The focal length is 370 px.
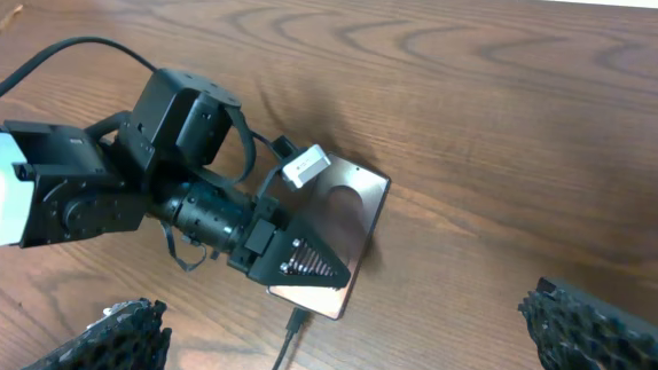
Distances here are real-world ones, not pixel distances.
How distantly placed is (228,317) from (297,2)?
483 mm

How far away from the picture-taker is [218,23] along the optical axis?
616mm

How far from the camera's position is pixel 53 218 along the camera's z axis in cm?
23.1

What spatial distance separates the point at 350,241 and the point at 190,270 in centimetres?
18.7

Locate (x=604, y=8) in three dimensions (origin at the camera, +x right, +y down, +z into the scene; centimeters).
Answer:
(35.4, -22.7, 47.2)

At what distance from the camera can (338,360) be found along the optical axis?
0.354m

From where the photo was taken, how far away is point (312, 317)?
1.236 feet

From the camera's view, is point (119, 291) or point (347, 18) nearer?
point (119, 291)

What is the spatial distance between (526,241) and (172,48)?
1.928 feet

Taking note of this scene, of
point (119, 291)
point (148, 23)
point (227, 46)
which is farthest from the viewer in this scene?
point (148, 23)

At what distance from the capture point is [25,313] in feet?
1.473

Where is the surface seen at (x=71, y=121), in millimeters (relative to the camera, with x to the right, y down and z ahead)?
(-405, -99, 584)

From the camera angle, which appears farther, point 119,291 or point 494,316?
point 119,291

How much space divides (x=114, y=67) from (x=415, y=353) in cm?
63.2

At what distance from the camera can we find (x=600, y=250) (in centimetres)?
34.9

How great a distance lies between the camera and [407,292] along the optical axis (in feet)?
1.209

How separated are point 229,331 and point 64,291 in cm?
22.9

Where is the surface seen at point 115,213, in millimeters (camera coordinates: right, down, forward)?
(-150, 20, 261)

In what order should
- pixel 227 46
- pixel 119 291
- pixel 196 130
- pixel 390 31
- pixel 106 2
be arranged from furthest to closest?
pixel 106 2 → pixel 227 46 → pixel 390 31 → pixel 119 291 → pixel 196 130

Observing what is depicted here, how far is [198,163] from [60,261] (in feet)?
1.023

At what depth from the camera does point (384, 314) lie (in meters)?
0.364

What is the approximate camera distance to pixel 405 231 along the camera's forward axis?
0.396m
